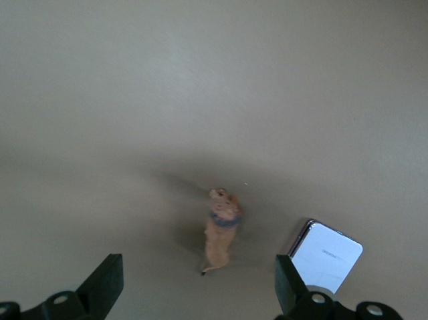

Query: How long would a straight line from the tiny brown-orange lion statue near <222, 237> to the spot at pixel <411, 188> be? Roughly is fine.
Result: 0.25 m.
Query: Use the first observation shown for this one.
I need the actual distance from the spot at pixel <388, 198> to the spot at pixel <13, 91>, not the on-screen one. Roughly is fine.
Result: 0.47 m.
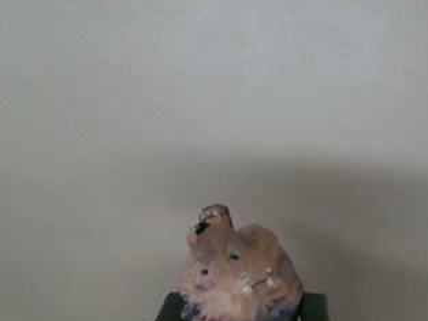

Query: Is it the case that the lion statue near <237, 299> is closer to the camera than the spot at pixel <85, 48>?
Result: Yes.
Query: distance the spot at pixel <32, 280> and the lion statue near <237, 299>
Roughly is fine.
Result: 0.23 m.
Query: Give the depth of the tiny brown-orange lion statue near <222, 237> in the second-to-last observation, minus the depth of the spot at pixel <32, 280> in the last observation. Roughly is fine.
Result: -0.06 m.
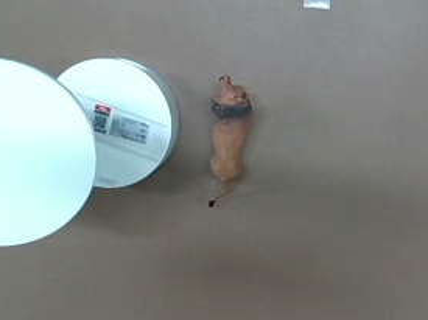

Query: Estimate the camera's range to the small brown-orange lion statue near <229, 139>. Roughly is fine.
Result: 0.53 m.
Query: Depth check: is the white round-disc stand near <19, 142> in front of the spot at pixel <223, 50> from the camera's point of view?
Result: Yes.
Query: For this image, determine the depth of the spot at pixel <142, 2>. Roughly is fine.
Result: 0.57 m.
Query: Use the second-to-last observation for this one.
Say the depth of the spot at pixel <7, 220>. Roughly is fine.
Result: 0.34 m.
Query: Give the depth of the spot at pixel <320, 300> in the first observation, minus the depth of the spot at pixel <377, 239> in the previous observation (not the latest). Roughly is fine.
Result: -0.19 m.
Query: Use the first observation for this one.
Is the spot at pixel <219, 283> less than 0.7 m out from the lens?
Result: Yes.
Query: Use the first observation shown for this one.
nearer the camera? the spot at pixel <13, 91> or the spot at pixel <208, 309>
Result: The spot at pixel <13, 91>.
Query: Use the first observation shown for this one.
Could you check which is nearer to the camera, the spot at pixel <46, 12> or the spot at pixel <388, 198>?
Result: The spot at pixel <46, 12>.
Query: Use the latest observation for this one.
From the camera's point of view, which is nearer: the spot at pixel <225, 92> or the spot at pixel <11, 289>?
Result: The spot at pixel <225, 92>.
